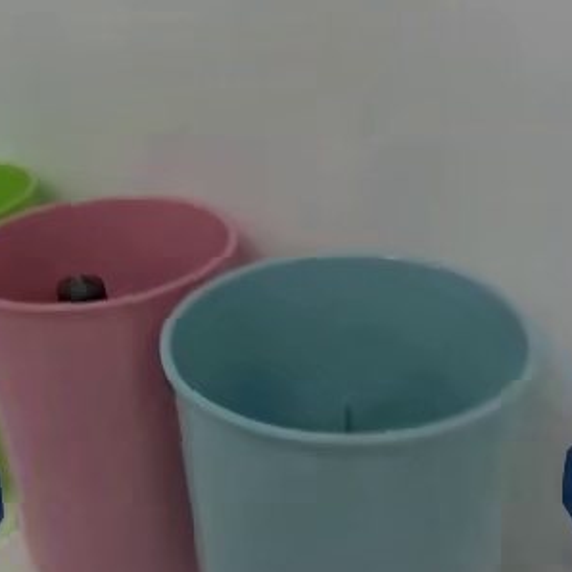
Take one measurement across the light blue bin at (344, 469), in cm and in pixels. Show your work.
Real size ≈ 13.7 cm
Edge pixels: (198, 551), (502, 498)
Size in pixels = √((502 - 198)² + (551 - 498)²) = 309 px
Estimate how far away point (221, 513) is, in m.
0.309
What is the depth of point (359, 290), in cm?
39.2
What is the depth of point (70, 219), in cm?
48.9
